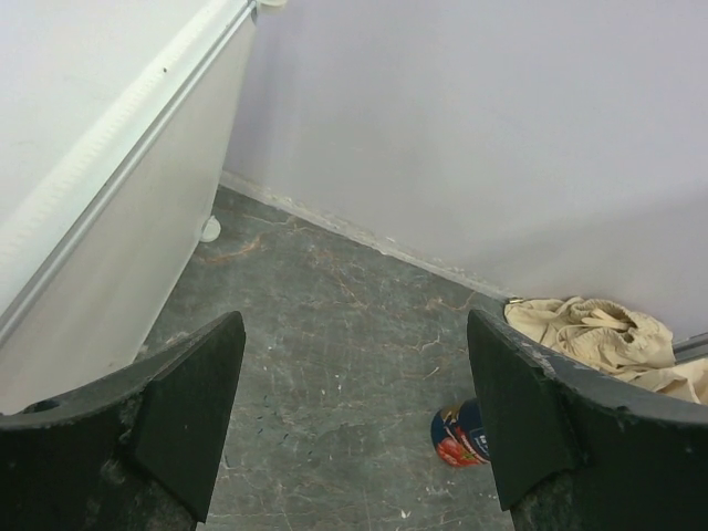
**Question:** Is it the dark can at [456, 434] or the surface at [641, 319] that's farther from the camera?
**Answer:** the surface at [641, 319]

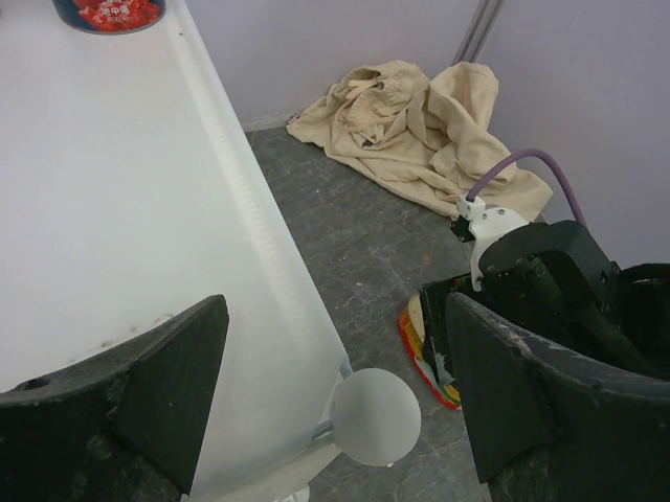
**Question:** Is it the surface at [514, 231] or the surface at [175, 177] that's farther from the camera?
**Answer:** the surface at [514, 231]

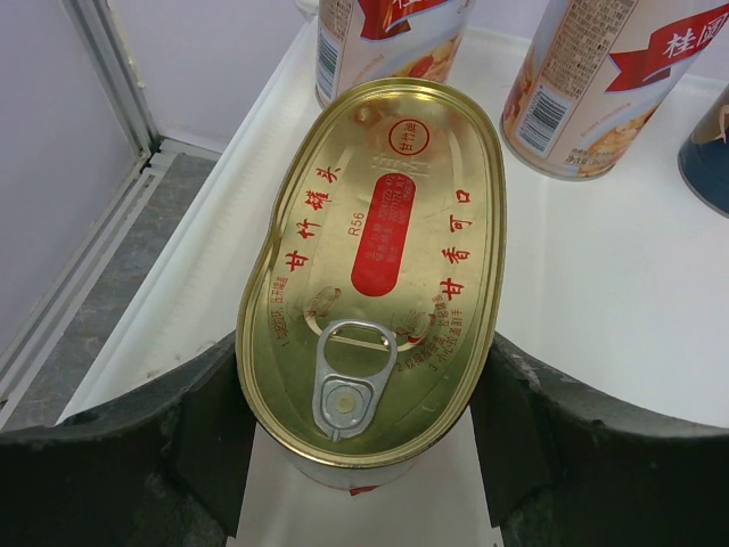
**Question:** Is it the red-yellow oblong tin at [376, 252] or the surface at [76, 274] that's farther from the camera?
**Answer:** the surface at [76, 274]

